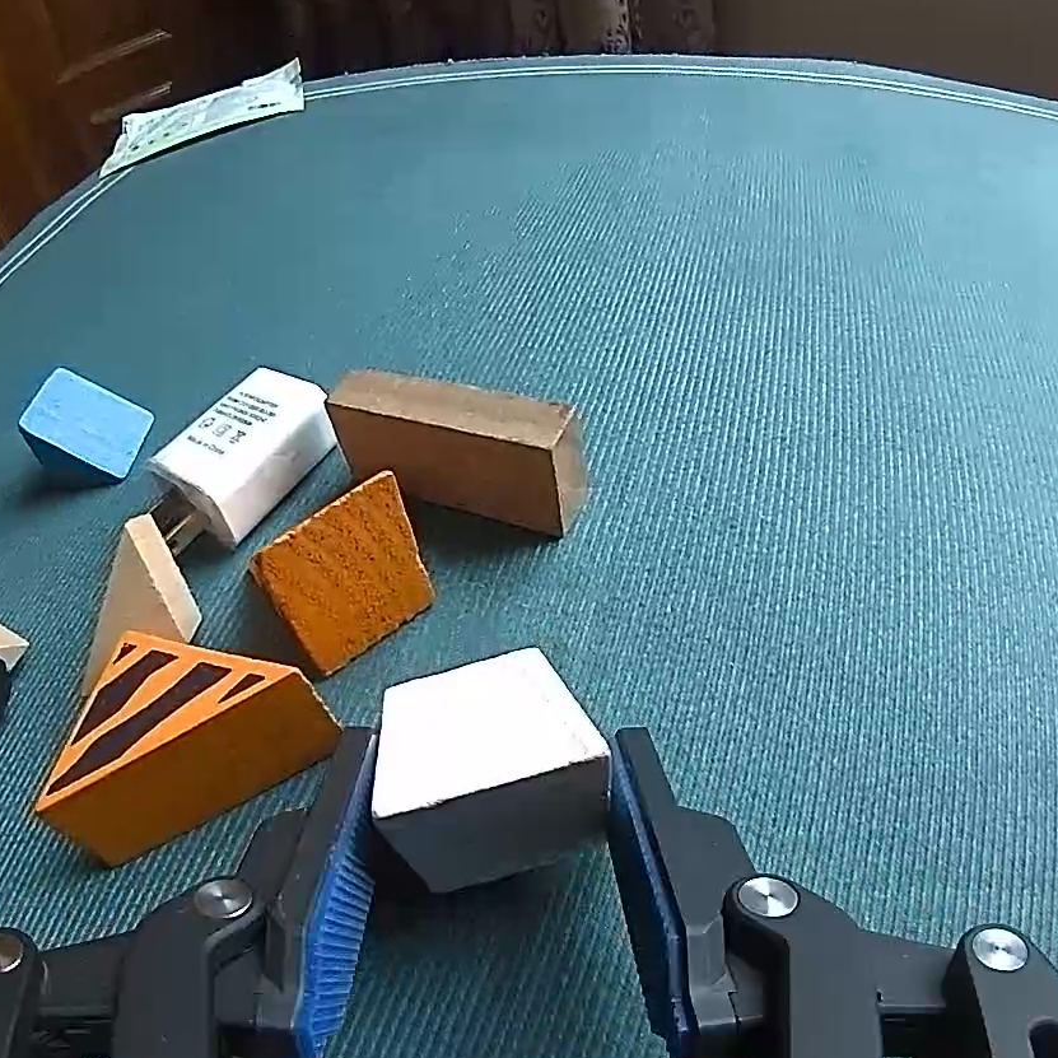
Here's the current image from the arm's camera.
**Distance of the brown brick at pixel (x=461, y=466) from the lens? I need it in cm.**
17.3 centimetres

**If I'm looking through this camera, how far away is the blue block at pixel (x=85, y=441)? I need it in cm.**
21.3 centimetres

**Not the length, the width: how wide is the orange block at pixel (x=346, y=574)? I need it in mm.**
31 millimetres

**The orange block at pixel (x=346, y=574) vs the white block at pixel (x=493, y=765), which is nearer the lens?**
the white block

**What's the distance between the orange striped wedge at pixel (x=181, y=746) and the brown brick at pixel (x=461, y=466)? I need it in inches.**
3.3 inches

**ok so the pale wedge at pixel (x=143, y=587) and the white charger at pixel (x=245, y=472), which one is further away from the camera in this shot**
the white charger

